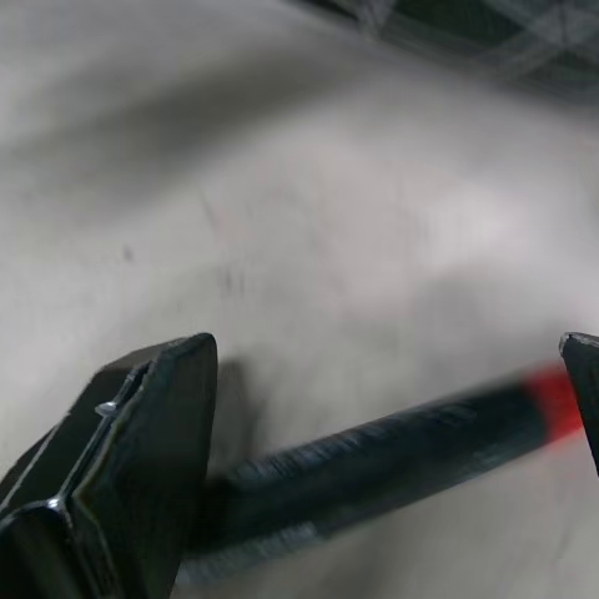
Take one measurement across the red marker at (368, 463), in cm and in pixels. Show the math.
True span: about 1.7 cm
Edges: (354, 427), (386, 511)
Span in the image = sqrt((386 - 354)^2 + (511 - 427)^2) = 90 px
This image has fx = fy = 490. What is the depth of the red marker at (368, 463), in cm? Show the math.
Distance = focal length * true span / span in the image = 490 * 1.7 / 90 = 9.3 cm
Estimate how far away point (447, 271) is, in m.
0.130
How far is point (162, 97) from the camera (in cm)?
13.9
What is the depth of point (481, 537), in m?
0.099
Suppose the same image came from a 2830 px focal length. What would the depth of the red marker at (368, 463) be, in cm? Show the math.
Distance = focal length * true span / span in the image = 2830 * 1.7 / 90 = 53.5 cm
